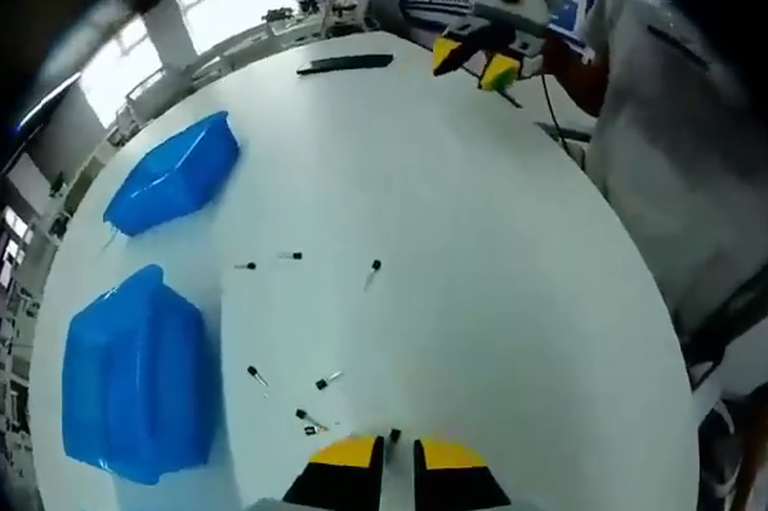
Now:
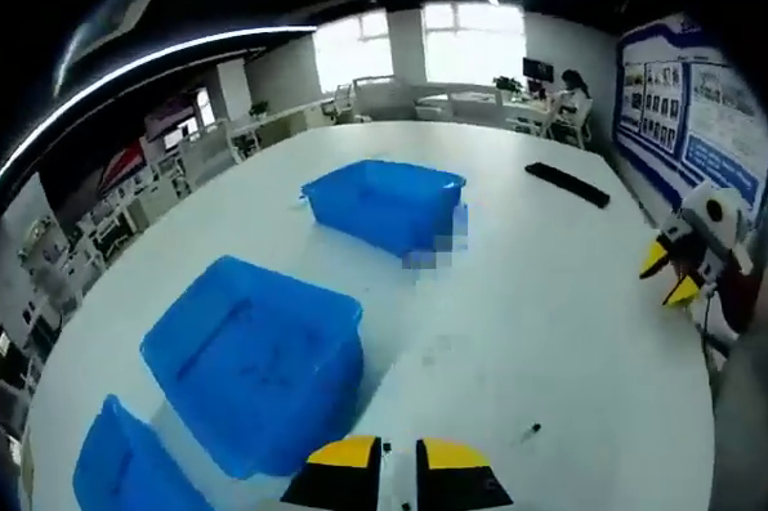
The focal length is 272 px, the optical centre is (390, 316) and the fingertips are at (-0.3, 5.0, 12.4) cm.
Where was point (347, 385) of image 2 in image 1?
[194, 339]
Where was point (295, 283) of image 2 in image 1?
[117, 292]
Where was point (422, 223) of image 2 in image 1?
[205, 172]
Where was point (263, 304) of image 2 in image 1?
[115, 332]
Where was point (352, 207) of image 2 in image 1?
[145, 201]
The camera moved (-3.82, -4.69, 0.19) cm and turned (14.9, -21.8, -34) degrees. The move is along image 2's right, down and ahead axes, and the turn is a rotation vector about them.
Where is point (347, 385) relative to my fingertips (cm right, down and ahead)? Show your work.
In image 1: (194, 339)
Lens distortion: too large to triangulate
Depth by eye ≈ 17.4 cm
Right of the camera ≈ -2.9 cm
Down from the camera ≈ 4.6 cm
From the fingertips = (right, down, depth) - fingertips = (-2.9, 4.6, 17.4) - (-0.3, 5.0, 12.4) = (-2.6, -0.4, 5.0) cm
Would the fingertips close on that exact spot? no
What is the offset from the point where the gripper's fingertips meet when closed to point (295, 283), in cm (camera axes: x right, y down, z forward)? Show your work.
In image 1: (117, 292)
Lens distortion: too large to triangulate
Depth by eye ≈ 18.2 cm
Right of the camera ≈ -6.7 cm
Down from the camera ≈ -2.3 cm
From the fingertips = (right, down, depth) - fingertips = (-6.7, -2.3, 18.2) - (-0.3, 5.0, 12.4) = (-6.4, -7.3, 5.8) cm
Would the fingertips close on that exact spot? no
